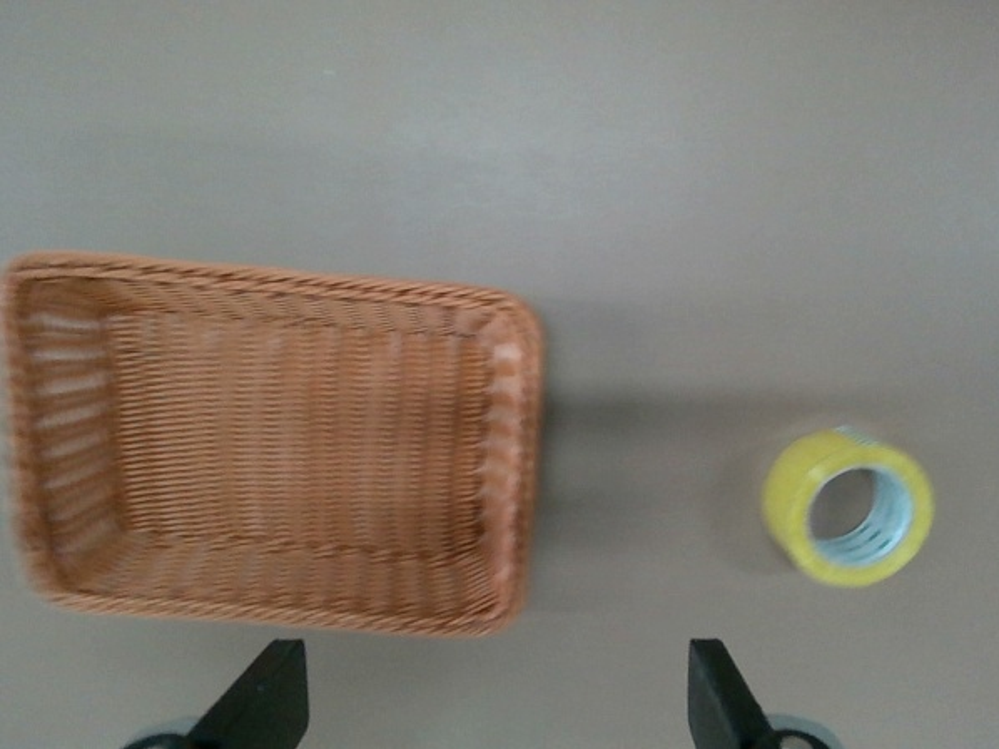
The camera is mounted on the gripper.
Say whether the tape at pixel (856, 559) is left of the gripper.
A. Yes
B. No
B. No
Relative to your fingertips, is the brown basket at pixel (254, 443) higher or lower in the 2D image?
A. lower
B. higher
B. higher
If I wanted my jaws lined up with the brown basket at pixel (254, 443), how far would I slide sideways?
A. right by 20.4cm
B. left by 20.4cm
B. left by 20.4cm
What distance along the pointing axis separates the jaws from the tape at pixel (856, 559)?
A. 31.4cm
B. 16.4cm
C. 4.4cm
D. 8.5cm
A. 31.4cm
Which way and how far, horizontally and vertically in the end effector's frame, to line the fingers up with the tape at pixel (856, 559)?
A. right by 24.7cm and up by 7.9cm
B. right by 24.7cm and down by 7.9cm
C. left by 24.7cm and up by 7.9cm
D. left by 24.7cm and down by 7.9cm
B. right by 24.7cm and down by 7.9cm
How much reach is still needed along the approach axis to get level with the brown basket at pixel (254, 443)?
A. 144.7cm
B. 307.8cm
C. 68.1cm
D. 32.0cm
D. 32.0cm
